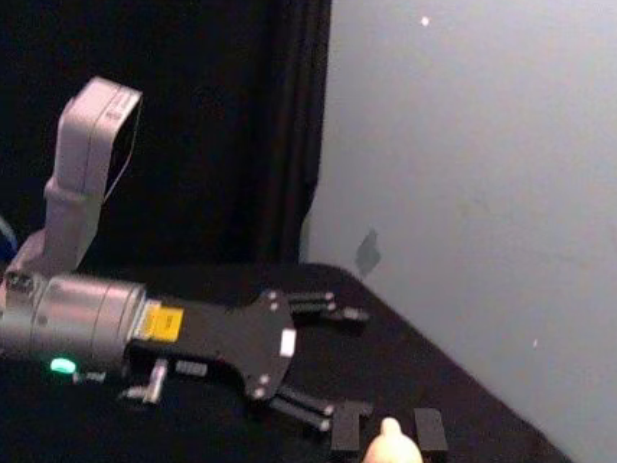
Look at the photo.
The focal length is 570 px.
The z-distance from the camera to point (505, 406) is 55 centimetres.
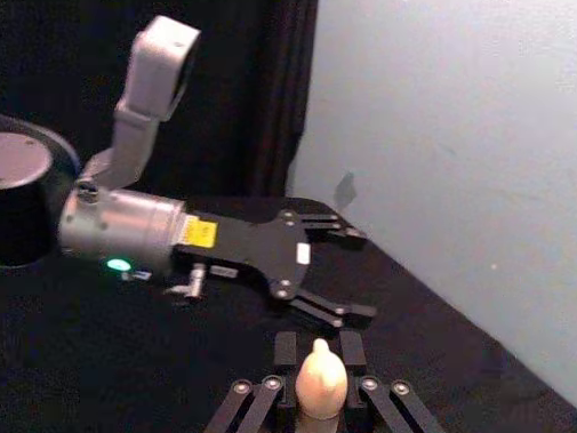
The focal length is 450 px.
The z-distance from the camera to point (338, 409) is 14 centimetres.
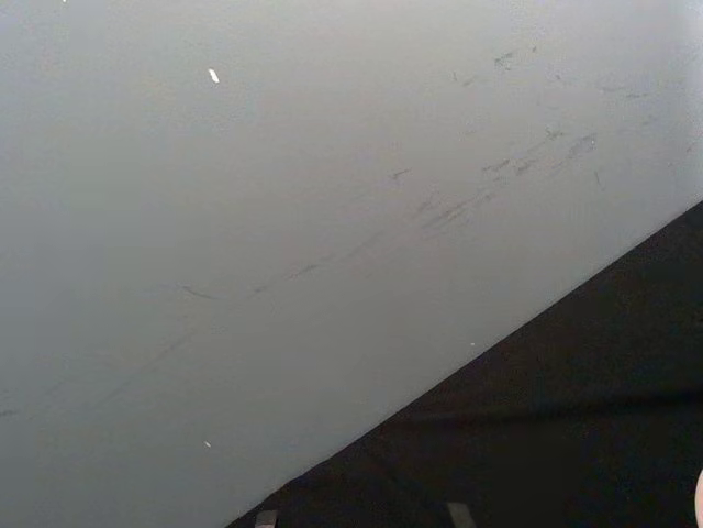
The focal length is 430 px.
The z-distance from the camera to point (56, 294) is 31 centimetres.
